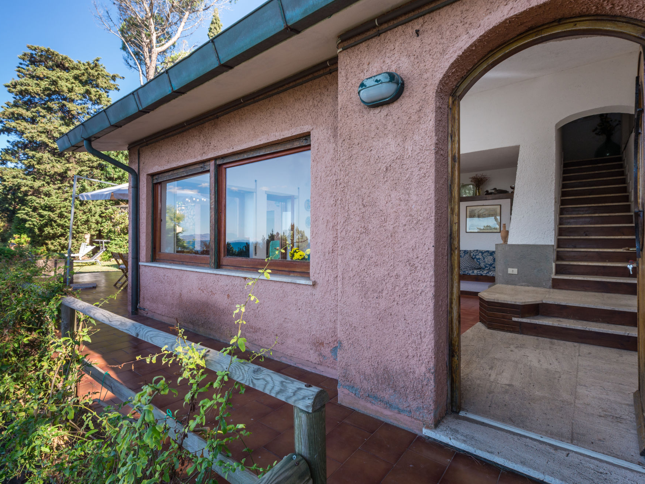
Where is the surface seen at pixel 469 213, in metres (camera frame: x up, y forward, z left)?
(0.77, 8.68, -3.90)

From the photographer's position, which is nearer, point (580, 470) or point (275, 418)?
point (580, 470)

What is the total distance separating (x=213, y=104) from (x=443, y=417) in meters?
3.65

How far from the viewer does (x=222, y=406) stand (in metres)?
1.04

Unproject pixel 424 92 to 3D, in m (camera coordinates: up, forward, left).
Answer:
(0.91, 1.95, -0.61)

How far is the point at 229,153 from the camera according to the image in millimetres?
3611

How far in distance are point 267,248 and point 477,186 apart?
7310 millimetres

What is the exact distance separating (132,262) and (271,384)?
4.79m

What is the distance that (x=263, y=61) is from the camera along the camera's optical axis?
262cm

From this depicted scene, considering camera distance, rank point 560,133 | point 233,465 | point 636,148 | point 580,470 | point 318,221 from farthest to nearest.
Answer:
point 560,133 → point 318,221 → point 636,148 → point 580,470 → point 233,465

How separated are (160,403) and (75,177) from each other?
7528mm

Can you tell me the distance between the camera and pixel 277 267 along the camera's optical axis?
3.28 metres

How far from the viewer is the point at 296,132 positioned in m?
2.94

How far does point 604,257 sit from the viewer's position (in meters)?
4.89

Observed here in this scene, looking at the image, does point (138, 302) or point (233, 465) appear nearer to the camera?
point (233, 465)

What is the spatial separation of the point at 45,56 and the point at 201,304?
20423 mm

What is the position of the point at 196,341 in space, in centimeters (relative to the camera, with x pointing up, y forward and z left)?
(-122, 377, 156)

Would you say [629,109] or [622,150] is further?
[622,150]

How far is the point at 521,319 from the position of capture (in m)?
3.97

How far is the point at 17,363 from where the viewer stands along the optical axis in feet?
6.64

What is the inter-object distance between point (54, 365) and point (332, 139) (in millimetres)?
2602

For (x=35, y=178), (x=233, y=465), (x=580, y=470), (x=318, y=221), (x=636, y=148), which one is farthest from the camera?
(x=35, y=178)

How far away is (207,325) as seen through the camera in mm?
3815
